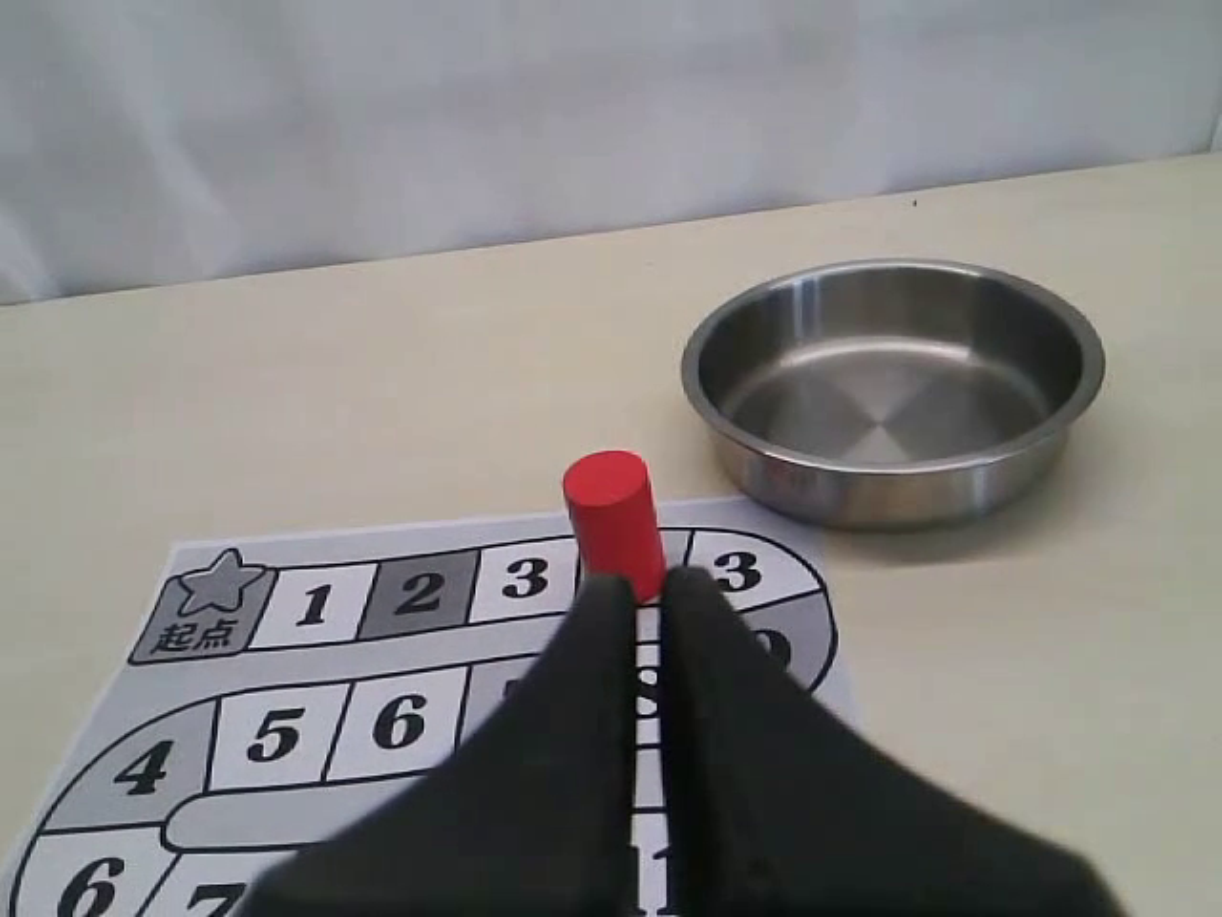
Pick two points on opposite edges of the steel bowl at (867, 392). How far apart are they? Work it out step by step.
True size ≈ 16.2 cm
Opposite edges: (686, 394), (1095, 394)
Size in pixels = 1095 − 686 = 409 px
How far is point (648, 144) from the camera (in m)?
0.664
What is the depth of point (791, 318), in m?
0.495
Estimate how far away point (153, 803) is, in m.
0.338
